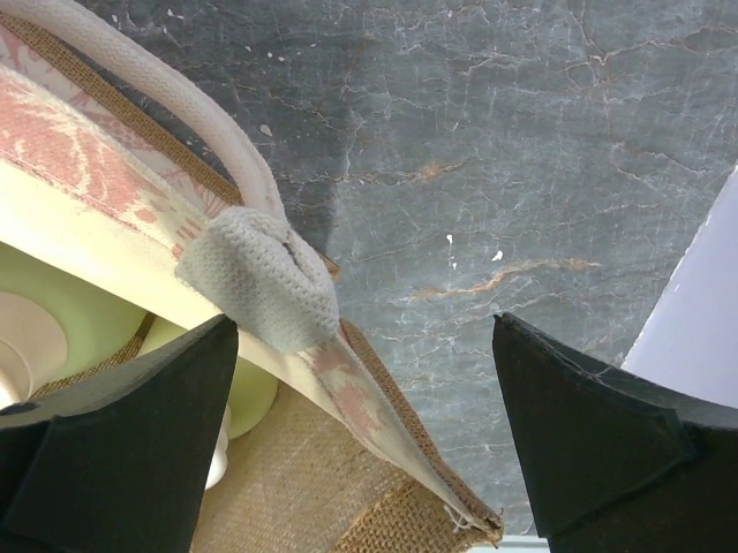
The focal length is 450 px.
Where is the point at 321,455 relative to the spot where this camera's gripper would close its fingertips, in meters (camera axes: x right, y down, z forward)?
(-0.018, 0.058, 0.039)

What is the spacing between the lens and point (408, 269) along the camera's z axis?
36.5cm

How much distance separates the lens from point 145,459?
0.289 feet

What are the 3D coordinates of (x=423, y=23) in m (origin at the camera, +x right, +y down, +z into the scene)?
(0.036, -0.169, 0.296)

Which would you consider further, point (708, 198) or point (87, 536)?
point (708, 198)

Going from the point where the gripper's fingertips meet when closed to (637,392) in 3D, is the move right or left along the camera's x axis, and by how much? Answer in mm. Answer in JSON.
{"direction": "right", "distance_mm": 52}

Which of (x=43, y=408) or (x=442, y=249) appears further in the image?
(x=442, y=249)

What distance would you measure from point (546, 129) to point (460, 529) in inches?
11.88

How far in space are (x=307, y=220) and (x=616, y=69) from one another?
257mm

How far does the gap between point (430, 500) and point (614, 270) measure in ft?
1.117

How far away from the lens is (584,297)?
0.411m

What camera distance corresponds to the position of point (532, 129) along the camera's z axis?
13.33 inches

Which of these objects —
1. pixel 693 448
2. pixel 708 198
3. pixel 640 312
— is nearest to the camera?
pixel 693 448

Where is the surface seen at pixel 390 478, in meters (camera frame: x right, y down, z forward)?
(0.008, 0.071, 0.158)

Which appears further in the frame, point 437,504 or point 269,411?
point 269,411

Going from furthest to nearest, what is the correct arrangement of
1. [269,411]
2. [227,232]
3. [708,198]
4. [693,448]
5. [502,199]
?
[708,198], [502,199], [269,411], [227,232], [693,448]

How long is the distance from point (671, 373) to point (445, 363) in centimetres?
24.5

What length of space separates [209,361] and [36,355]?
0.304 ft

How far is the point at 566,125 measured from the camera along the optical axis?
343mm

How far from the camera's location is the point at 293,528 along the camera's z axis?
17.1 cm

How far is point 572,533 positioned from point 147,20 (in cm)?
32.2

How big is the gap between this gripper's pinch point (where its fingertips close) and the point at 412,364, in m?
0.263

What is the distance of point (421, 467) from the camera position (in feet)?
0.451

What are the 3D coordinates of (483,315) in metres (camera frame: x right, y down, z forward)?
(0.101, 0.033, 0.396)

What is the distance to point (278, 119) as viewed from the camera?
30.2 cm

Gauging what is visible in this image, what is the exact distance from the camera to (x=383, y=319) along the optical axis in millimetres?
378

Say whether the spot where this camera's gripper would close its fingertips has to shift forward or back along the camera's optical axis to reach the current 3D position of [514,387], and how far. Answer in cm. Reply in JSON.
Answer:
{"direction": "back", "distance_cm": 2.2}
